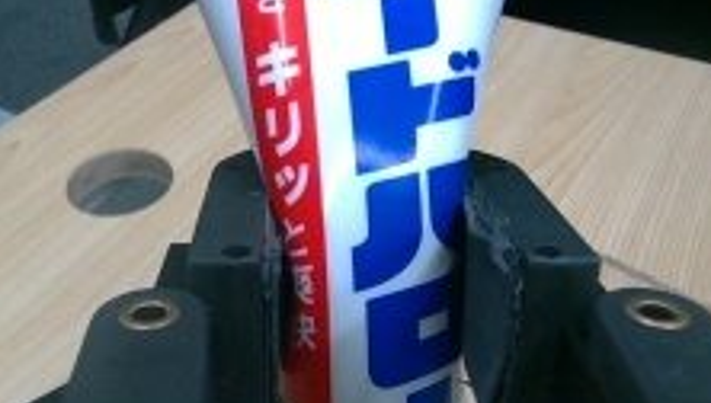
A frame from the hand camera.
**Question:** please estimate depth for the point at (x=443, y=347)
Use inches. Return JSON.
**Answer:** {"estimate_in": 3.9}

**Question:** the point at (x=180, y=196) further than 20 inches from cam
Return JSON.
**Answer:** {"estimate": false}

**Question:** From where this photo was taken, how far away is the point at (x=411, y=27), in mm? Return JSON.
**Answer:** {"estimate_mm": 89}

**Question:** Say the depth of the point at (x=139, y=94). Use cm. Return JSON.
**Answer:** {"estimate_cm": 38.4}

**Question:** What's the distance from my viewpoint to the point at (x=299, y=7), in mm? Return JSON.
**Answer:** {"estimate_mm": 85}

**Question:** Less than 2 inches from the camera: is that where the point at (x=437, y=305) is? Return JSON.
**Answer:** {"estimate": false}

